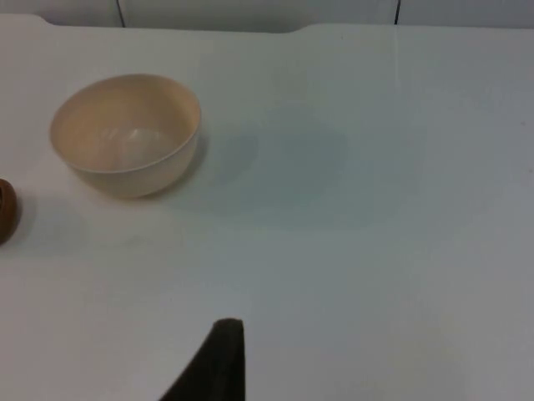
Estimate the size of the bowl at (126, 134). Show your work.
Actual size ≈ 13.9 cm
Edge pixels: (49, 136), (198, 136)
Size in pixels = 198 − 49 = 149 px
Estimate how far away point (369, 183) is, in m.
0.524
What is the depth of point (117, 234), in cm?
49.3
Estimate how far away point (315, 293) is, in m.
0.442
